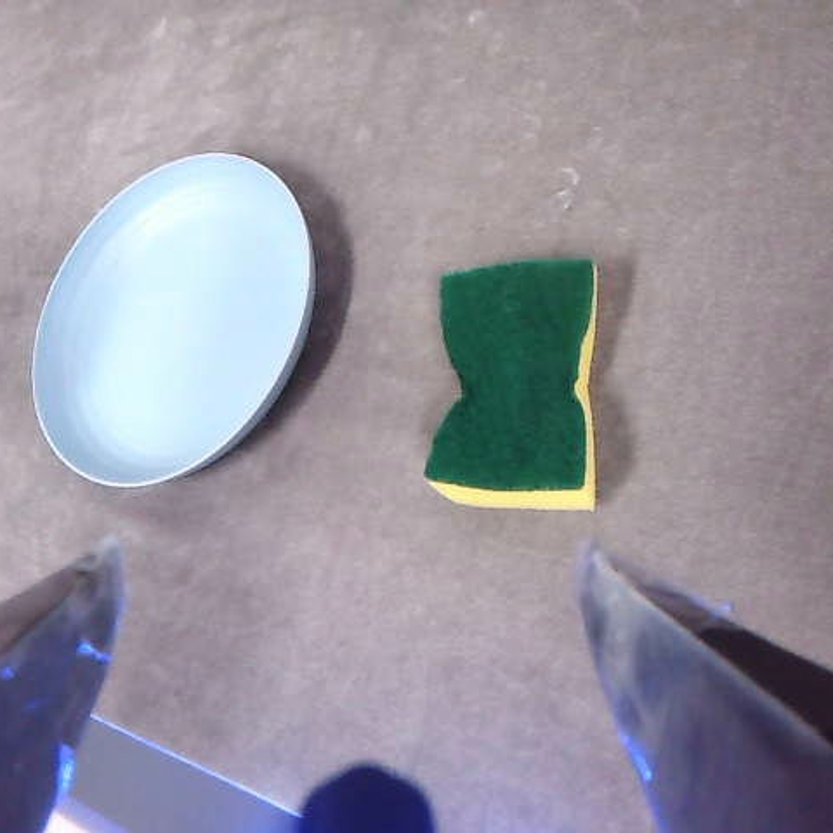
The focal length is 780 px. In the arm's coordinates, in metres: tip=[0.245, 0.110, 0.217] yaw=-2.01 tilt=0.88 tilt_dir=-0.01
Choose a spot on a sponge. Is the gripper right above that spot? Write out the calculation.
Sponge: at (518, 384)
Where the gripper would land: (591, 675)
Error right in the image ≈ -0.009 m
Error up in the image ≈ 0.109 m
Image right, in the arm's axes = (cos(yaw), sin(yaw)) = (cos(-2.01), sin(-2.01)) = (-0.425, -0.905)
Image up, in the arm's axes = (-sin(yaw), cos(yaw)) = (0.905, -0.425)
Move = error right · image right + error up · image up = -0.009 · (-0.425, -0.905) + 0.109 · (0.905, -0.425) = (0.102, -0.038) m
New position = tip + move = (0.245, 0.110) + (0.102, -0.038) = (0.347, 0.072) m
Distance to move = √(0.102² + (-0.038)²) = 0.109 m
Lined up (within 0.02 m)? 0.109 ≥ 0.02, so no
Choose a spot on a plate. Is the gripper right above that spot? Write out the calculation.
Plate: at (176, 316)
Where the gripper would land: (591, 675)
Error right in the image ≈ -0.218 m
Error up in the image ≈ 0.209 m
Image right, in the arm's axes = (cos(yaw), sin(yaw)) = (cos(-2.01), sin(-2.01)) = (-0.425, -0.905)
Image up, in the arm's axes = (-sin(yaw), cos(yaw)) = (0.905, -0.425)
Move = error right · image right + error up · image up = -0.218 · (-0.425, -0.905) + 0.209 · (0.905, -0.425) = (0.282, 0.108) m
New position = tip + move = (0.245, 0.110) + (0.282, 0.108) = (0.527, 0.218) m
Distance to move = √(0.282² + 0.108²) = 0.302 m
Lined up (within 0.02 m)? 0.302 ≥ 0.02, so no
